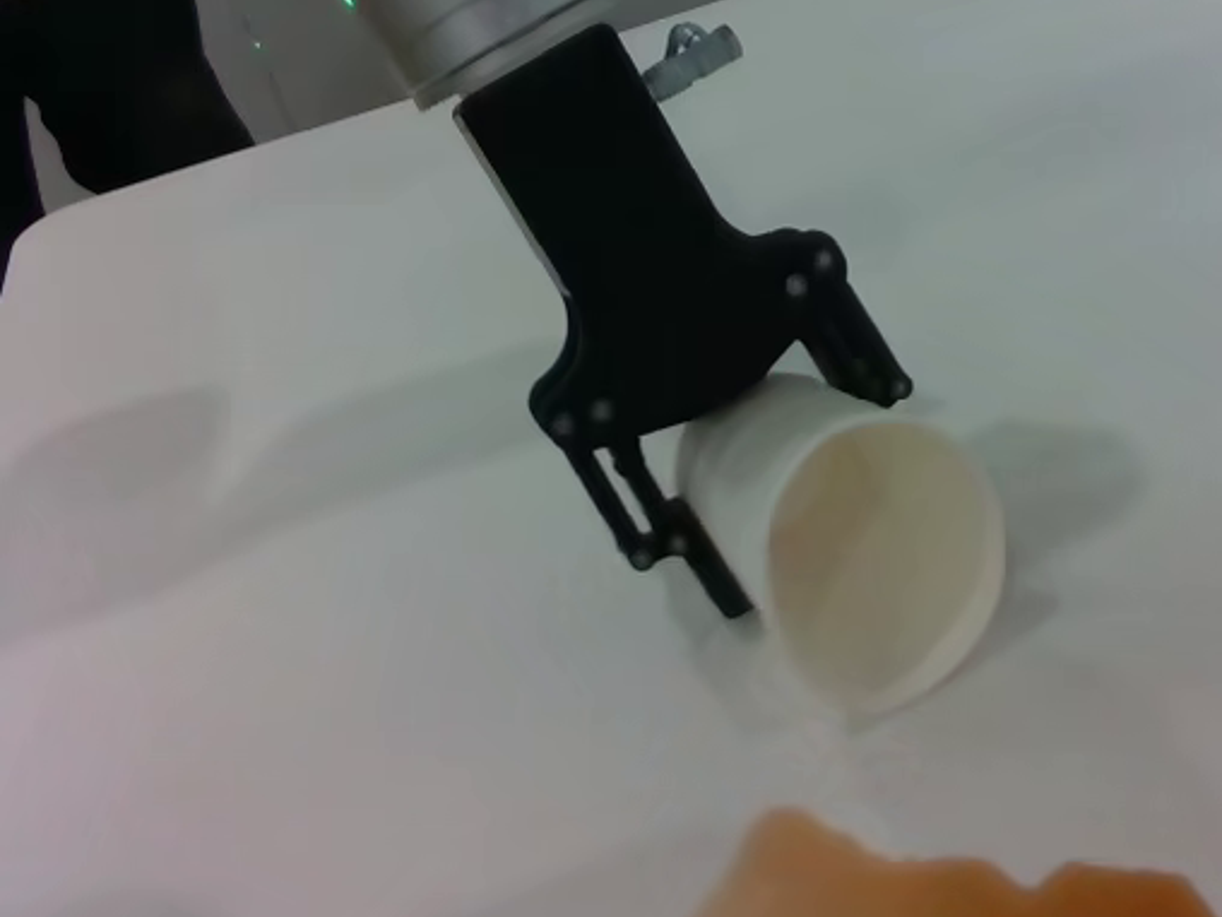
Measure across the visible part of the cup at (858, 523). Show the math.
Actual span ~ 9.2 cm
Endpoints: (767, 377), (952, 673)
Apparent span = sqrt((952 - 767)**2 + (673 - 377)**2) = 349 px
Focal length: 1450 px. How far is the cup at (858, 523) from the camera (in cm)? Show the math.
Depth = focal length * actual span / apparent span = 1450 * 9.2 / 349 = 38.2 cm
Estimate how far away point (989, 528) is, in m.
0.39
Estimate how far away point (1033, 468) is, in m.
0.44
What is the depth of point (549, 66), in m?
0.32
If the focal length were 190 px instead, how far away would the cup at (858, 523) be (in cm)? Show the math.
Depth = focal length * actual span / apparent span = 190 * 9.2 / 349 = 5.0 cm
